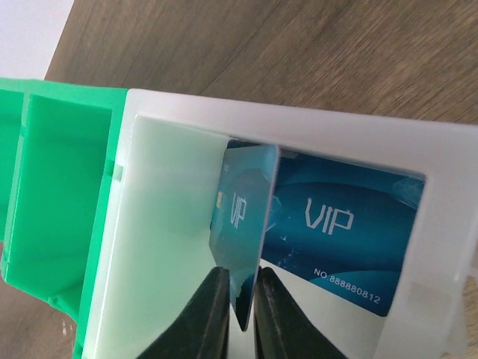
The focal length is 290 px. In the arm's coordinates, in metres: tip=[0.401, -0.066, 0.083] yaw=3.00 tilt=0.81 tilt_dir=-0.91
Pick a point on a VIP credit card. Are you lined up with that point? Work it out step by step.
VIP credit card: at (342, 217)
Going straight down, the gripper lands at: (300, 264)
Gap right in the picture ≈ 0.019 m
Gap up in the picture ≈ 0.021 m
Picture right, in the arm's axes = (cos(yaw), sin(yaw)) = (cos(3.00), sin(3.00)) = (-0.990, 0.141)
Picture up, in the arm's axes = (-sin(yaw), cos(yaw)) = (-0.141, -0.990)
Move = gap right × picture right + gap up × picture up = 0.019 × (-0.990, 0.141) + 0.021 × (-0.141, -0.990) = (-0.022, -0.018) m
New position = tip + move = (0.401, -0.066) + (-0.022, -0.018) = (0.379, -0.084) m
Length of the move = √((-0.022)² + (-0.018)²) = 0.028 m
Lined up (within 0.02 m)? 0.028 ≥ 0.02, so no
